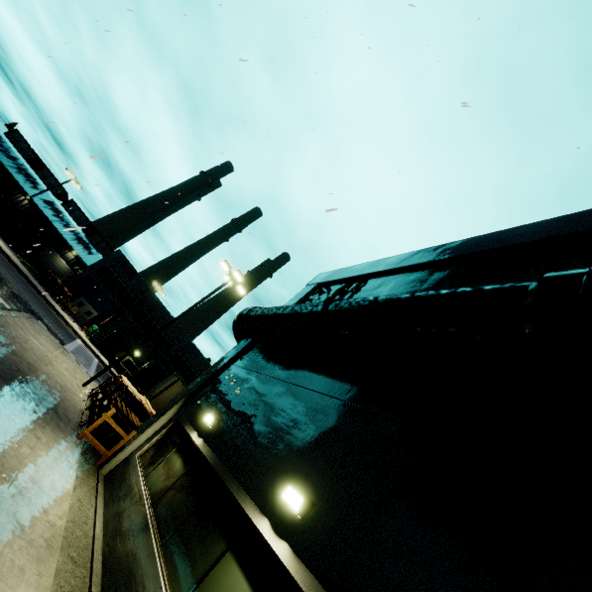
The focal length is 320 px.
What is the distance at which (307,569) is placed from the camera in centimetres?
368

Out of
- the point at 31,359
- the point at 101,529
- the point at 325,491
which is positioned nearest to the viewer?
the point at 325,491

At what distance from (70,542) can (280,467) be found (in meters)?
4.16

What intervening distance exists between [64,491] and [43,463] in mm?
755

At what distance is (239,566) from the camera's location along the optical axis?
14.3 ft

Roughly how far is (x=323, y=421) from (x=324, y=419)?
0.05m

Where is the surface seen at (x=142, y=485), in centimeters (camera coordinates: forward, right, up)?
(767, -376, -468)

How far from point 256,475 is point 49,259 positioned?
56.1 meters

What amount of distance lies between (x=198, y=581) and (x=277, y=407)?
334 cm

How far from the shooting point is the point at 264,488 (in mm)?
5241

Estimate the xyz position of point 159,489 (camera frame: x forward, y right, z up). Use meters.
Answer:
(7.28, -3.18, -4.54)

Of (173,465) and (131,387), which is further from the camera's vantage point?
(131,387)

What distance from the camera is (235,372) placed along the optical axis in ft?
35.2

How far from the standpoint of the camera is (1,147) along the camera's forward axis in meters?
43.6

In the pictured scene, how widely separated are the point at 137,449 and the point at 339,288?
866 cm

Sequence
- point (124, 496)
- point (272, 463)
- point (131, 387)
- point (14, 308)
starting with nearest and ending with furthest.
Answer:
point (272, 463) < point (124, 496) < point (131, 387) < point (14, 308)

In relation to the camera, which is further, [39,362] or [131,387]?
[131,387]

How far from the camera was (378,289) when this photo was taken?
1005 cm

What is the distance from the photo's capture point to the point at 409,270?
32.0ft

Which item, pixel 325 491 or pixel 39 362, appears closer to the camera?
pixel 325 491

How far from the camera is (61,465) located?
23.9 feet

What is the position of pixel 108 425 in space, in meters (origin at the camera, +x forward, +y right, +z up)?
(11.37, -6.77, -4.75)

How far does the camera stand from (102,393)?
1581 cm
